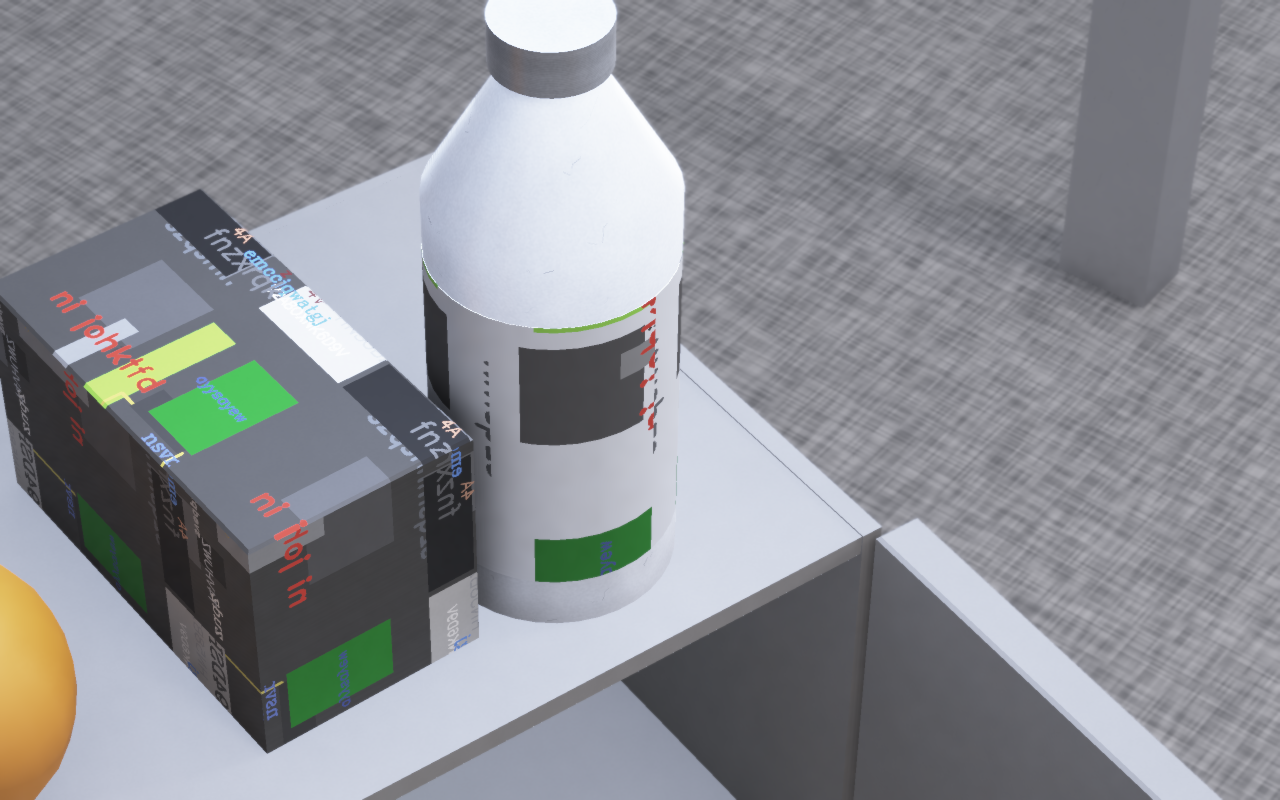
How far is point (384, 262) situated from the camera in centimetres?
94.6

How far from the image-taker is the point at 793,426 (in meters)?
2.639

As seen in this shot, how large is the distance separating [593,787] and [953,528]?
5.182 ft

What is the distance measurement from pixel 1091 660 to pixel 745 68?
2.519ft

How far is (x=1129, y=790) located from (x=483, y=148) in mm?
225

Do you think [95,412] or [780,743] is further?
[780,743]

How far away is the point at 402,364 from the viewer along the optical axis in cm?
91.3

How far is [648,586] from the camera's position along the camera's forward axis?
84.9 centimetres

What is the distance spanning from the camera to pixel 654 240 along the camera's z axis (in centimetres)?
77.1

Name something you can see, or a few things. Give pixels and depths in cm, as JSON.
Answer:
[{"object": "box", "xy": [240, 466], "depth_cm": 78.1}]

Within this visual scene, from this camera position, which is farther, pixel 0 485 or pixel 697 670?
pixel 697 670

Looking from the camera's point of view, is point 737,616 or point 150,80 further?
point 150,80

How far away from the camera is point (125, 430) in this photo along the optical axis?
31.13 inches

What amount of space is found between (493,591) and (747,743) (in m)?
0.160

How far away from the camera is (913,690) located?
882mm

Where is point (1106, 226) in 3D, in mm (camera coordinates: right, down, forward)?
(386, -143, 2720)

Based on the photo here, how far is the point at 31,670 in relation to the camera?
756mm

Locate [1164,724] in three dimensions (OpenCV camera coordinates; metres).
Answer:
(0.384, 0.237, 2.409)
